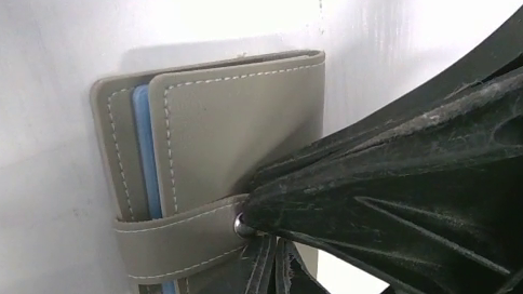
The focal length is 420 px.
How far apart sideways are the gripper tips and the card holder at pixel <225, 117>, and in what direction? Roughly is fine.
left 14 millimeters
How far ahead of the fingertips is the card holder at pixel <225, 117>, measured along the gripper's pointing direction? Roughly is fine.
15 millimeters
